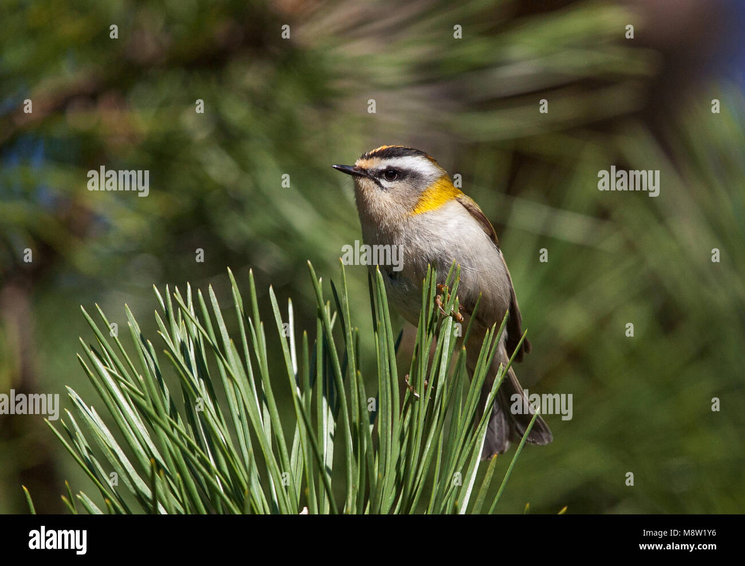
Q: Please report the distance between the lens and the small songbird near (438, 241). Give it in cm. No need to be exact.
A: 24 centimeters
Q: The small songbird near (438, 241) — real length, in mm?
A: 85 millimeters
